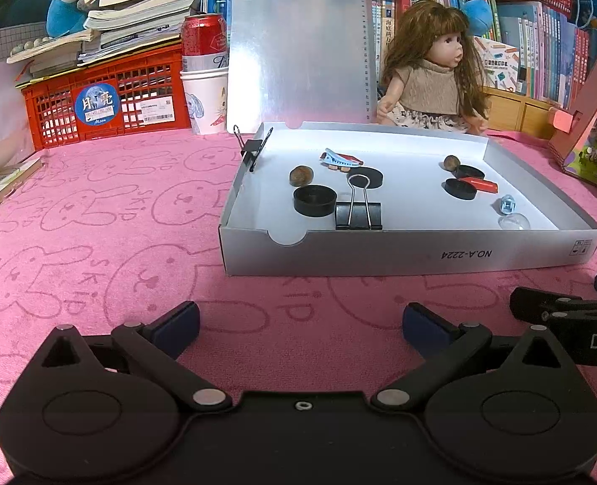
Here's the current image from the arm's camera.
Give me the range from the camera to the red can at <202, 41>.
Looks like 348 mm.
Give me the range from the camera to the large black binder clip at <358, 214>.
Looks like 227 mm.
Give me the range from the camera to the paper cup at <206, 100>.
Looks like 408 mm.
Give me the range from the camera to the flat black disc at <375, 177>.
Looks like 286 mm.
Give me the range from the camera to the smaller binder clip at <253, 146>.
Looks like 277 mm.
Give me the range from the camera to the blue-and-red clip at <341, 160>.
Looks like 305 mm.
